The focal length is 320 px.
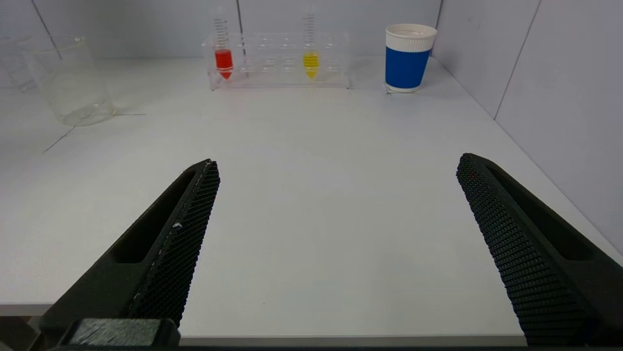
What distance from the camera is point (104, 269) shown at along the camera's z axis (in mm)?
75

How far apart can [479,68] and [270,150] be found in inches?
13.72

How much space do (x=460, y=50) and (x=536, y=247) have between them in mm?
561

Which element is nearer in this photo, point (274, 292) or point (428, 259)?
point (274, 292)

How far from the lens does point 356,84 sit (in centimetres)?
54.7

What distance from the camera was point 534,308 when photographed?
0.080 metres

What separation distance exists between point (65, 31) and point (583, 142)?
875mm

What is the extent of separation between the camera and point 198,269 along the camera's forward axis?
0.252 m

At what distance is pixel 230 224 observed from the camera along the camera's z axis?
0.948 ft

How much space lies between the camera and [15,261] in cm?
25.9

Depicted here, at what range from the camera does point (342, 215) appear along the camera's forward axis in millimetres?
298

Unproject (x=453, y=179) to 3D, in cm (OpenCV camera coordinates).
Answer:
(15.0, 0.0, 33.9)

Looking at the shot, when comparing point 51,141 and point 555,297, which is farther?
point 51,141

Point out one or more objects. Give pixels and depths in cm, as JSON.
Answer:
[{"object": "yellow tube", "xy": [310, 48], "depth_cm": 54.0}, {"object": "red tube", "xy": [224, 48], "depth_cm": 51.3}]

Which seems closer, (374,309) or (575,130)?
(374,309)

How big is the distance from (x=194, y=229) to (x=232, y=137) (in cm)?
32.6

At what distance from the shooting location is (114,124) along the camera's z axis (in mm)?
443

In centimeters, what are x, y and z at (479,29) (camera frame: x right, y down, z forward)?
(25.4, -22.9, 48.2)
